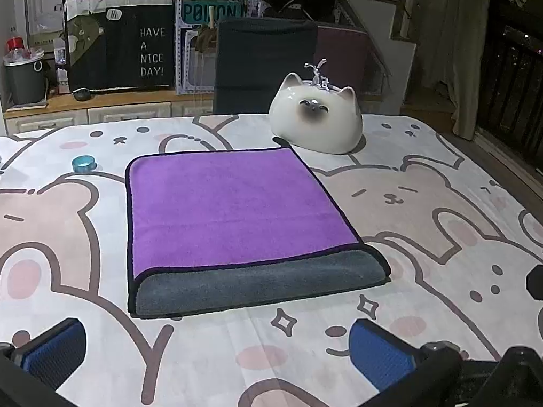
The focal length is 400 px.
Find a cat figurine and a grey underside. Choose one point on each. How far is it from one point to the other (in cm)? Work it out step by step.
Cat figurine: at (314, 115), depth: about 66.0 cm
Grey underside: at (163, 293), depth: about 40.5 cm
Offset across the image: about 34.7 cm
Depth offset = 66.0 - 40.5 = 25.5 cm
Total distance = sqrt(offset across the image^2 + depth offset^2) = sqrt(34.7^2 + 25.5^2) = 43.1 cm
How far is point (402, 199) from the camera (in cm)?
59.4
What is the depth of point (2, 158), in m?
0.635
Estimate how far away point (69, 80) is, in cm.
209.5
